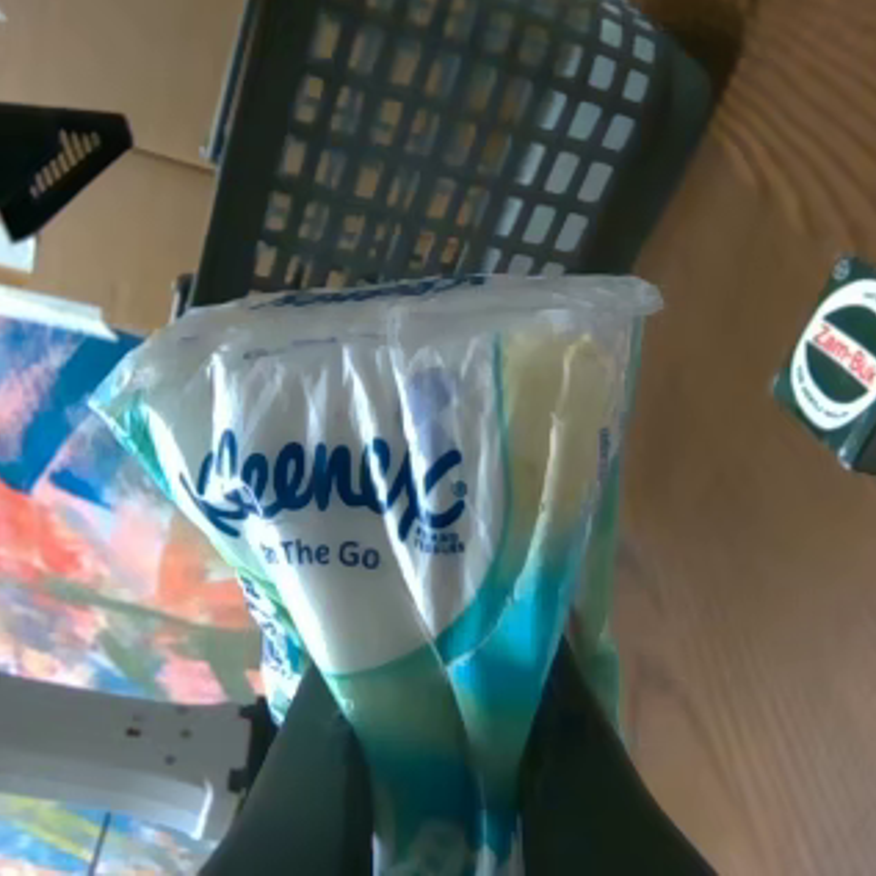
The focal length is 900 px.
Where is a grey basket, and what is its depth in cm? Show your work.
Pixel: (465, 114)
Edge pixels: (231, 82), (690, 150)
Size in pixels = √((690 - 231)² + (150 - 82)²) = 464 px
Physical size ≈ 28.0 cm
Depth = focal length · physical size / size in pixels = 900 · 28.0 / 464 = 54.3 cm
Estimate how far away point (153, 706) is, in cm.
53.6
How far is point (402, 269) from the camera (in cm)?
57.7
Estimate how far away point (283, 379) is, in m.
0.076
